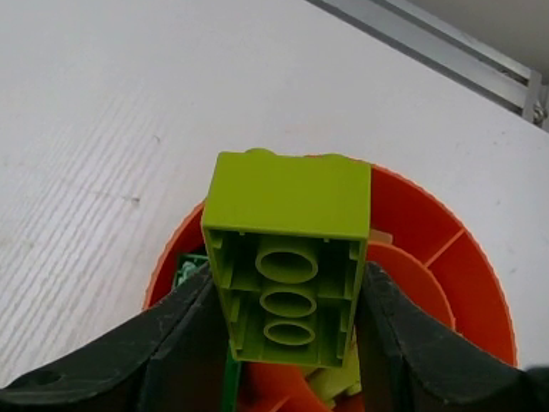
- Kindly provide the distance between the point at (331, 124) and the point at (157, 398). (in meters) Answer in JSON.
- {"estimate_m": 0.284}
- What's the as-the-crow-flies distance from the point at (491, 298) to the point at (515, 213) in meters? Answer in JSON.
- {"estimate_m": 0.151}
- Which of the point at (491, 298) and the point at (157, 398) is the camera farther from? Answer in JSON.
- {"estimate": "point at (491, 298)"}
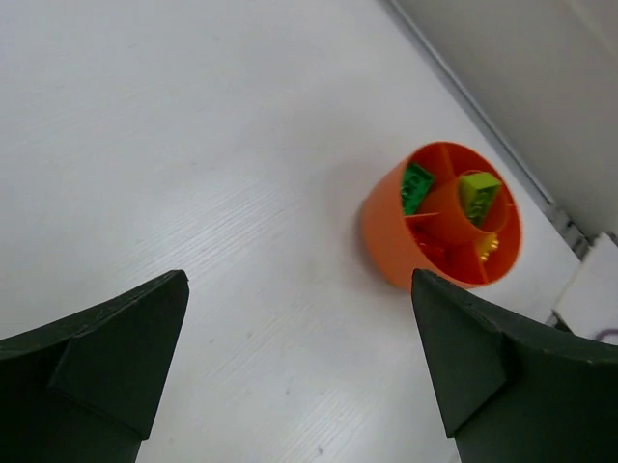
- Kindly provide the distance between the point at (603, 300) and the point at (189, 88). (in meters) Answer in JSON.
- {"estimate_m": 0.617}
- What's the as-the-crow-flies distance from the point at (309, 332) to the point at (89, 383) in meters? Answer in JSON.
- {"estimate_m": 0.298}
- Which of the point at (189, 88) and the point at (560, 388) is the camera farther from? Answer in JSON.
- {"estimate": "point at (189, 88)"}
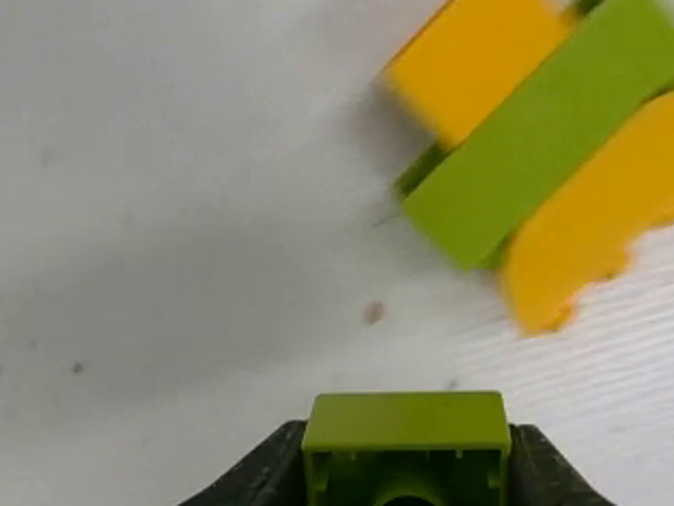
- Kindly provide the distance between the point at (507, 356) and the point at (642, 332). (in meters) Answer in JSON.
- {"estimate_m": 0.034}
- What's the as-the-crow-flies distance from the point at (270, 225) to the point at (141, 321) in meters? Answer in JSON.
- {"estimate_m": 0.038}
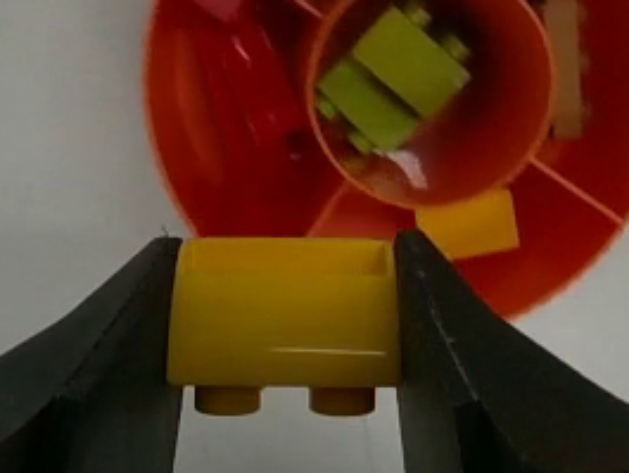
- Kindly provide the distance between the point at (345, 226) and the point at (271, 452). (in meters) Answer in JSON.
- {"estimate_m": 0.139}
- What's the as-the-crow-flies distance from the point at (328, 122) to the point at (238, 172) in meters? Answer in JSON.
- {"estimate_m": 0.035}
